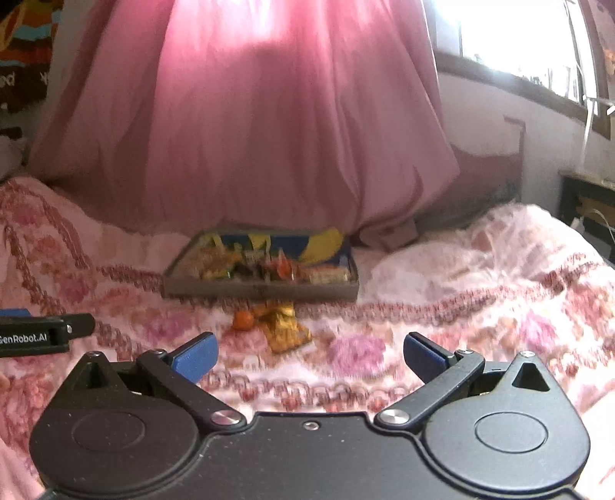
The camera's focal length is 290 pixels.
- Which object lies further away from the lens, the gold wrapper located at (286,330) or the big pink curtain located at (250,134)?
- The big pink curtain.
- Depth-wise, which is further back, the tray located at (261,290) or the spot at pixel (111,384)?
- The tray located at (261,290).
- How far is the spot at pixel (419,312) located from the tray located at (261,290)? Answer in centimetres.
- 26.9 cm.
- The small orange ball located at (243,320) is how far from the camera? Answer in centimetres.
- 41.7 cm.
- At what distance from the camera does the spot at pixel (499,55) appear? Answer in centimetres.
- 64.0 cm.
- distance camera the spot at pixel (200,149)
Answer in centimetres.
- 74.7 cm.
